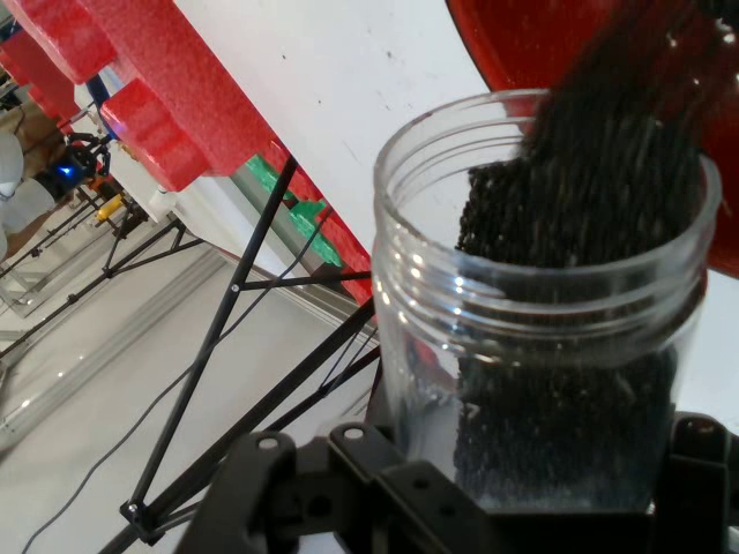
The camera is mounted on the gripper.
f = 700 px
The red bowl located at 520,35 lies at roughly 21.5 cm from the camera.
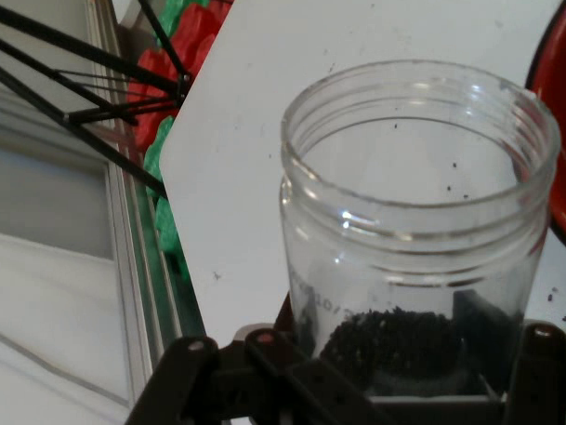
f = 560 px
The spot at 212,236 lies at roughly 55.5 cm from the camera.
